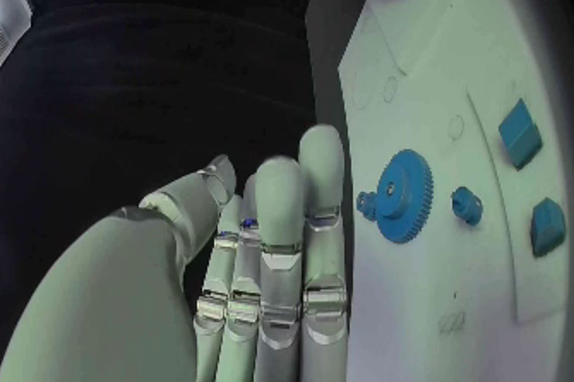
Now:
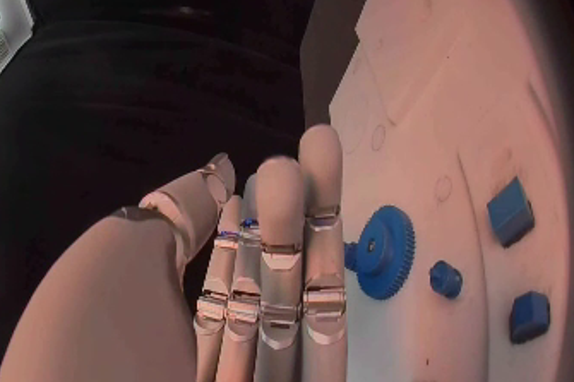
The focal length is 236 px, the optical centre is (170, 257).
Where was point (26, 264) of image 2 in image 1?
[37, 250]
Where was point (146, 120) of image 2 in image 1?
[151, 98]
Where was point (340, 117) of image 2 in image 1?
[350, 76]
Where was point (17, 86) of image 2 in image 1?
[19, 76]
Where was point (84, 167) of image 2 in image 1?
[92, 148]
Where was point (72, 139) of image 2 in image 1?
[78, 122]
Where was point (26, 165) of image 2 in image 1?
[32, 152]
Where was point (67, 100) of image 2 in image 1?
[70, 84]
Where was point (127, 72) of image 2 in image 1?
[130, 53]
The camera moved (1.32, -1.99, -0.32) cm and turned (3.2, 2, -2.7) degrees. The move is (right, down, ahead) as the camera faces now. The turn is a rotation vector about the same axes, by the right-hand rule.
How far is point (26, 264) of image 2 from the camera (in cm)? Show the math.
Match in image 1: (37, 250)
Lens distortion: too large to triangulate
Depth by eye ≈ 67.5 cm
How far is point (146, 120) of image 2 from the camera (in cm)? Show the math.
Match in image 1: (151, 98)
Lens distortion: too large to triangulate
Depth by eye ≈ 77.3 cm
